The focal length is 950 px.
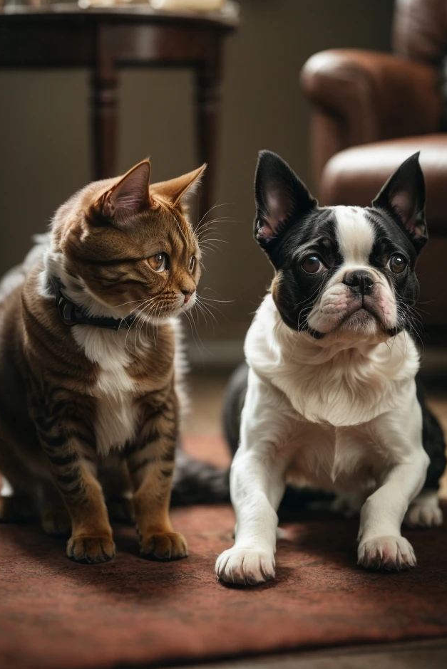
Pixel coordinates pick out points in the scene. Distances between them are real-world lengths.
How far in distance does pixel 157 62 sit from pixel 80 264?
4.08ft

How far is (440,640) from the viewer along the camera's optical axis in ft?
3.94

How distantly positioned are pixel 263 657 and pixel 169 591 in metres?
0.25

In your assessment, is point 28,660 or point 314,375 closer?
point 28,660

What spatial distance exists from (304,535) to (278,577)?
0.78 feet

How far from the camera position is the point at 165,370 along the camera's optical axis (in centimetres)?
160

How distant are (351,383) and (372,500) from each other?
0.62 feet

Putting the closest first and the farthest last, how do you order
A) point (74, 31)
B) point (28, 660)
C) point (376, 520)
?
point (28, 660) → point (376, 520) → point (74, 31)

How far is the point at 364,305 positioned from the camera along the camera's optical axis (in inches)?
55.7

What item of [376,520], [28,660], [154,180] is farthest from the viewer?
[154,180]

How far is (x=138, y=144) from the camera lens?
3.76 meters

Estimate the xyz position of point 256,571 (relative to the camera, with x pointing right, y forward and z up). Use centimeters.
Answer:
(5, 138, -34)

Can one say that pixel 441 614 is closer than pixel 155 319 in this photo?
Yes

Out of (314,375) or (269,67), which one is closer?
(314,375)

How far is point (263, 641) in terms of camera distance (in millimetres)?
1169

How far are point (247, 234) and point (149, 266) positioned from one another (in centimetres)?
253

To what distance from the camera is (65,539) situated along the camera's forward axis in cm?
164

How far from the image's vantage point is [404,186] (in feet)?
5.15

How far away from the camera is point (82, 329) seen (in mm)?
1518

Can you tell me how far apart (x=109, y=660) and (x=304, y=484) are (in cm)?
65

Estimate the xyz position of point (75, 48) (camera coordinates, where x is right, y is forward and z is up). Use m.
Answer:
(-0.39, 2.45, 0.75)

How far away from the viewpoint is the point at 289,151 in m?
4.00

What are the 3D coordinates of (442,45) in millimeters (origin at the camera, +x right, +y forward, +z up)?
(761, 3266, 1005)
